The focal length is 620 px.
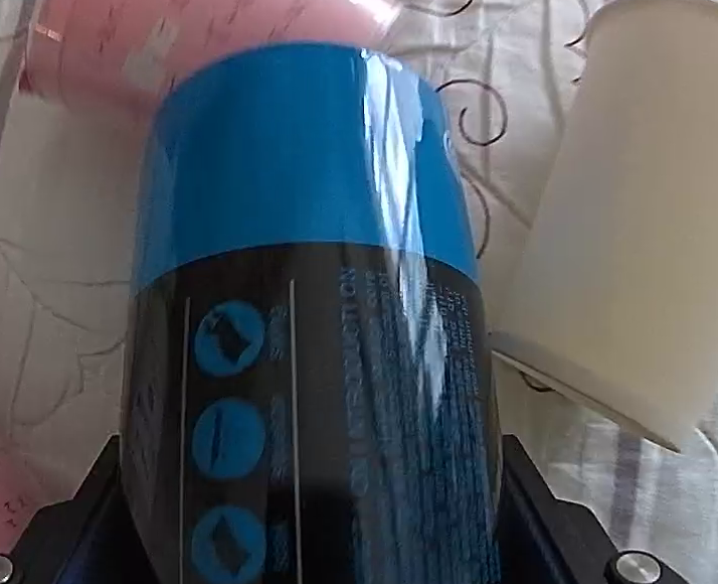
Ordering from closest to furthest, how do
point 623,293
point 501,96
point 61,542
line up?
point 61,542, point 623,293, point 501,96

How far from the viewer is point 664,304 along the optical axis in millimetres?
112

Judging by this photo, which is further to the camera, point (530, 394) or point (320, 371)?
point (530, 394)

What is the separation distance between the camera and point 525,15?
0.576 ft

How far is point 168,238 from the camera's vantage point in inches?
3.68

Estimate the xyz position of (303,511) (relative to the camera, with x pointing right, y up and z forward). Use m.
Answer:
(-0.007, -0.028, 0.075)

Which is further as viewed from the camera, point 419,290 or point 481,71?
point 481,71

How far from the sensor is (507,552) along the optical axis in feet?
0.290

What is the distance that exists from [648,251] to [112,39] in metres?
0.114

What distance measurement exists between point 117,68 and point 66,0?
19 mm

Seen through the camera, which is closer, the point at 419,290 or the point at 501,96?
the point at 419,290

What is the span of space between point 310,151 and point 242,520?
2.11 inches

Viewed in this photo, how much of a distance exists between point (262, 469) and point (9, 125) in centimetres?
13.8

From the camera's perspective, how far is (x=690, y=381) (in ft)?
0.374

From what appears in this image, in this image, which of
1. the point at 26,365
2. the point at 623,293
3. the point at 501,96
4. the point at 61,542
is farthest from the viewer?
the point at 501,96

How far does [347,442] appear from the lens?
3.10 inches

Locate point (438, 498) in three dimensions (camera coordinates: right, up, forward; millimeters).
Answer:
(11, -28, 81)

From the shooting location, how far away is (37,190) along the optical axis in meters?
0.154

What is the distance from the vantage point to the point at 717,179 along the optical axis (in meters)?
0.111

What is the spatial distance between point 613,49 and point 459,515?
4.05 inches

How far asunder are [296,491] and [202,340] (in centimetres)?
2.5

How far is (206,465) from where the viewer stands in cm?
7.9

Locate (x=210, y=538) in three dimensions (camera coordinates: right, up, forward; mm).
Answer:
(-19, -33, 76)
